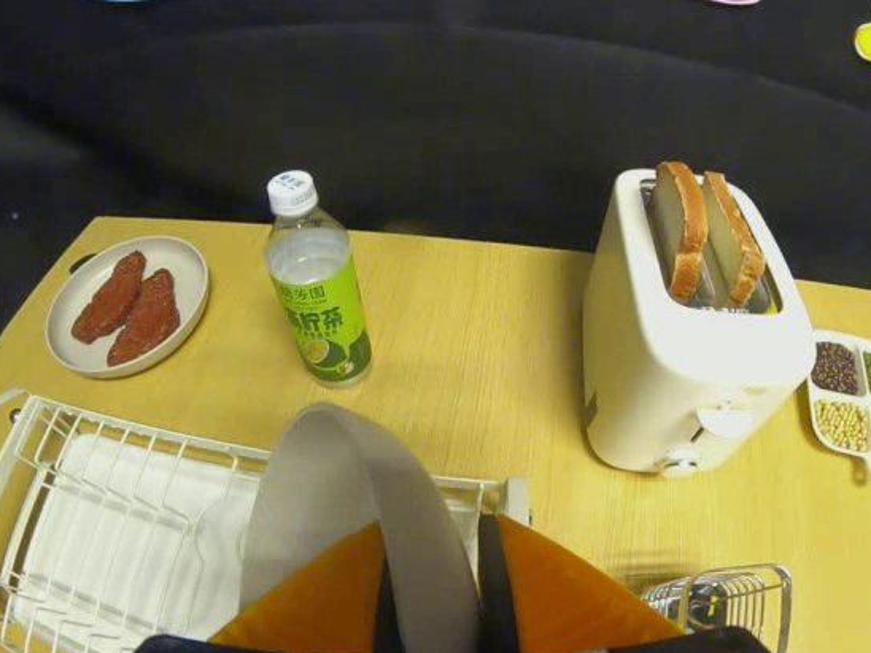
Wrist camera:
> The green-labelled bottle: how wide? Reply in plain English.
It measures about 2.1 in.
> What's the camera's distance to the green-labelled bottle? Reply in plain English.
12.8 in.
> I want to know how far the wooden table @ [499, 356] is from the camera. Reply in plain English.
Close to 17.9 in.
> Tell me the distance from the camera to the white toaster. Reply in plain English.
Approximately 10.6 in.
